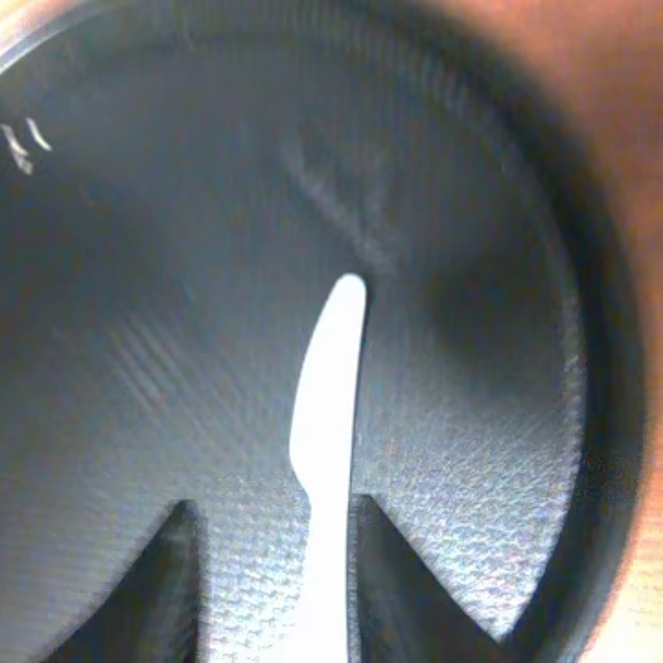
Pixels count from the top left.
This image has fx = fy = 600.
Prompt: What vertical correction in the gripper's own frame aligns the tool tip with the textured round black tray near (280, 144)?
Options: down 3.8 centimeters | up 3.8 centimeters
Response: up 3.8 centimeters

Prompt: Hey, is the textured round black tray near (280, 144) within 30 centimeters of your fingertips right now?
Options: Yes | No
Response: Yes

